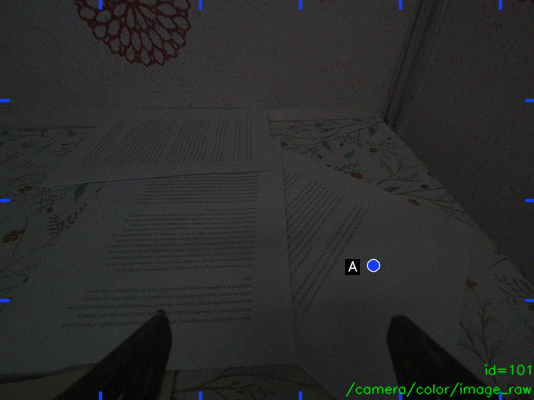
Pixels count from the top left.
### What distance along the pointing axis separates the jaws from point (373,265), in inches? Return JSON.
{"estimate_in": 4.1}

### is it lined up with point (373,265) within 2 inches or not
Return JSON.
{"estimate": false}

